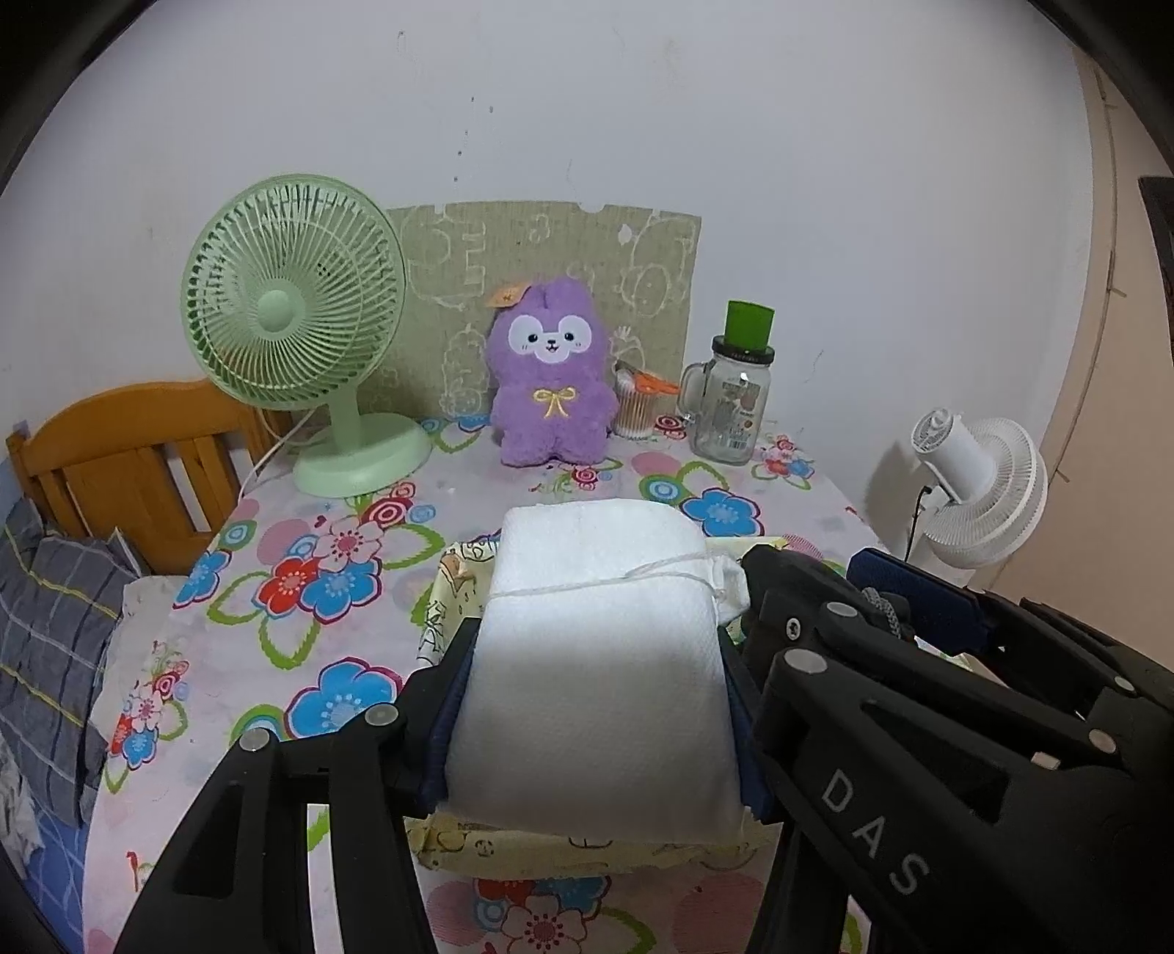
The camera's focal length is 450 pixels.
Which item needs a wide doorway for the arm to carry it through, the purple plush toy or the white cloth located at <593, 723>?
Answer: The purple plush toy.
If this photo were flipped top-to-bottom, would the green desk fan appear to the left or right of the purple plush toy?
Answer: Left.
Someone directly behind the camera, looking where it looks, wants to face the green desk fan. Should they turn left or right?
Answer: Left.
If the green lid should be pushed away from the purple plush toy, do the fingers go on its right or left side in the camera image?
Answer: Left.
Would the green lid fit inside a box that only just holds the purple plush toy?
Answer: Yes.
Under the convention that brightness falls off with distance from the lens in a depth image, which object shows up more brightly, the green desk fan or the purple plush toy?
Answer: The green desk fan.
